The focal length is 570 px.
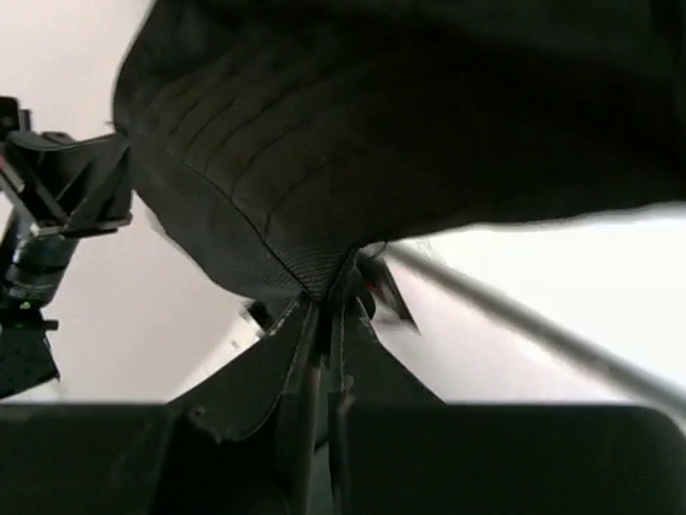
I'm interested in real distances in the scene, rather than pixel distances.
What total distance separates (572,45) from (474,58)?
1.65 inches

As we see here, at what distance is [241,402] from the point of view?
0.254ft

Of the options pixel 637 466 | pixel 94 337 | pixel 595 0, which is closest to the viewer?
pixel 637 466

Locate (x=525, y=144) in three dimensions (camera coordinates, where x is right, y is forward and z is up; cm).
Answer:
(6.9, 21.0, 4.2)

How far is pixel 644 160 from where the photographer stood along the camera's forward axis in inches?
8.10

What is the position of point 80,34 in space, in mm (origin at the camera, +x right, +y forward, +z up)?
(-355, 761, 302)

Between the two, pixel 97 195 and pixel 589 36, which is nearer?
pixel 589 36

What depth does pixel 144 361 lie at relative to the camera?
996mm

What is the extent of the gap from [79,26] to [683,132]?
0.782m

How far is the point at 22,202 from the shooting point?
0.444m

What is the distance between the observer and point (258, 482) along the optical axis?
2.07 inches

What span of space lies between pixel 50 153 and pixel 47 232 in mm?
65

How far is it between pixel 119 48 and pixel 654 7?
29.96 inches

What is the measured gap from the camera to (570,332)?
408mm

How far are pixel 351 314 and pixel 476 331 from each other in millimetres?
451

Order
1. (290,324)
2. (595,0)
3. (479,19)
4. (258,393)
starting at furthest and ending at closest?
1. (479,19)
2. (595,0)
3. (290,324)
4. (258,393)

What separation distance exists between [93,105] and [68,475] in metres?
0.872

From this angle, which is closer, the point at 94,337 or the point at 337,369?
the point at 337,369

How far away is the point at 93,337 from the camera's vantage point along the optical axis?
93.5 cm

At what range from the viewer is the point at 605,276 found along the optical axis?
33.2cm

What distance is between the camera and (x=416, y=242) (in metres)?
0.547

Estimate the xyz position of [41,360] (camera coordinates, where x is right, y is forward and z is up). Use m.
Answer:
(-0.276, 0.524, -0.094)

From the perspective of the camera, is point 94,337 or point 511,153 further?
point 94,337
